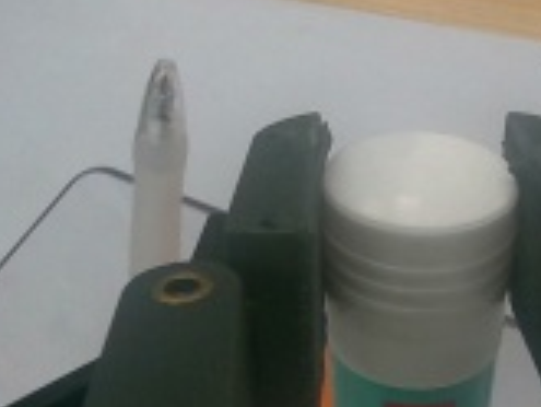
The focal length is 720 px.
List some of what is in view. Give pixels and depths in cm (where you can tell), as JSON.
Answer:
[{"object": "glue stick", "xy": [411, 342], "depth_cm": 9.2}, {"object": "clear pen", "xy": [155, 165]}]

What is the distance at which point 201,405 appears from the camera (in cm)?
5.8

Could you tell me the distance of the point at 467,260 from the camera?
0.283ft

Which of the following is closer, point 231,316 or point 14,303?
point 231,316

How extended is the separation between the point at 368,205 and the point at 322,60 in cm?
25.8

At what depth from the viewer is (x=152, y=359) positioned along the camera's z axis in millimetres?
64

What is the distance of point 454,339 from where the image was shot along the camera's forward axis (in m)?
0.091

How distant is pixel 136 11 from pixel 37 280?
256 millimetres

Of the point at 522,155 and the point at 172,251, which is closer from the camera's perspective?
the point at 522,155

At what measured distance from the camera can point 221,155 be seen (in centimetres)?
31.8

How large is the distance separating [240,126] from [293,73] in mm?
37

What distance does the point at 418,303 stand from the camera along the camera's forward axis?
8.8 cm

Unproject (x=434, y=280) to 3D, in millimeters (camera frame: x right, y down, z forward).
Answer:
(20, 10, 87)

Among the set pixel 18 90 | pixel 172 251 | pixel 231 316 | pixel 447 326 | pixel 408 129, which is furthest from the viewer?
pixel 18 90

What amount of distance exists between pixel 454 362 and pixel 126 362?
48 millimetres

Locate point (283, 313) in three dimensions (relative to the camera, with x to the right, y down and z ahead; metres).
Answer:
(0.002, 0.012, 0.078)

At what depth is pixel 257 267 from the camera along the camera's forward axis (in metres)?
0.076

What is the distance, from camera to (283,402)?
0.081m
